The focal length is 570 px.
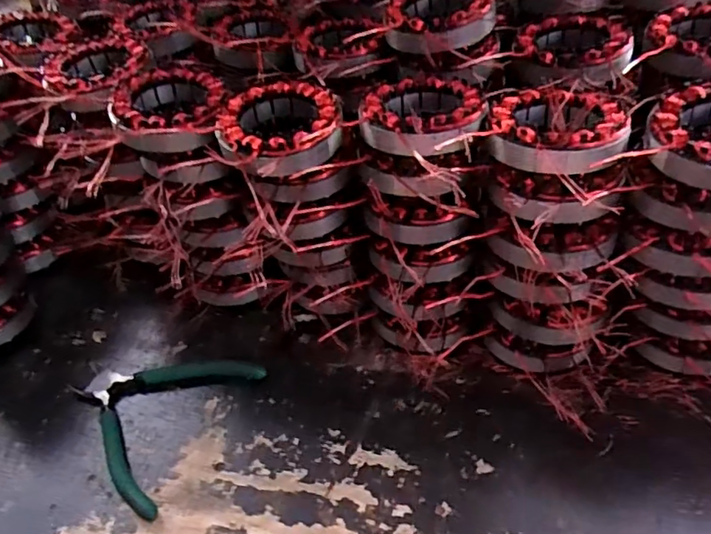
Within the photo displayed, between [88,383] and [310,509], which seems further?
[88,383]

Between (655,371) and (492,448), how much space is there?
5.69 inches

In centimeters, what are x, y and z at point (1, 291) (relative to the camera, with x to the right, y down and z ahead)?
(-30.1, 2.1, 48.3)

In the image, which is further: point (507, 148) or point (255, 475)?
point (255, 475)

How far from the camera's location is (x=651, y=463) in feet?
1.255

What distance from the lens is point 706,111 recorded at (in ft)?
1.178

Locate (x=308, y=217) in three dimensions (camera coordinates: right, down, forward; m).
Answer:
(-0.035, -0.037, 0.424)

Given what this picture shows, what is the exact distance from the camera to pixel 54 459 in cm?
41.6

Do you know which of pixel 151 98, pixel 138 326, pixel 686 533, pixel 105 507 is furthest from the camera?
pixel 138 326

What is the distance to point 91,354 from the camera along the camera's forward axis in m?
0.486

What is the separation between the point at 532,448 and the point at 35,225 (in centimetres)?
48.1

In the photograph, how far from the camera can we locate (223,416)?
43.5cm

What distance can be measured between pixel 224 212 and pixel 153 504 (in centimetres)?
22.2

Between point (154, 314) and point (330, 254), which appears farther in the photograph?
point (154, 314)

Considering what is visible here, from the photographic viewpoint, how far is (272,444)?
41.2 cm

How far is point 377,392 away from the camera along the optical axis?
1.441 ft

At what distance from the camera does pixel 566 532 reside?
0.353m

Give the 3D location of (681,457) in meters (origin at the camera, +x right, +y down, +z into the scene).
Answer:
(0.220, 0.129, 0.384)

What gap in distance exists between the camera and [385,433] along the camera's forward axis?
41.2cm

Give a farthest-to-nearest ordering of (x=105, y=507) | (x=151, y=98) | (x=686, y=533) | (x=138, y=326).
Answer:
(x=138, y=326) > (x=151, y=98) > (x=105, y=507) > (x=686, y=533)

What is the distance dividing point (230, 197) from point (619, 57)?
0.318m

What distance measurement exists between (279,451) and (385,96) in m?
0.267

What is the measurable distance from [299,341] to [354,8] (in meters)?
0.338
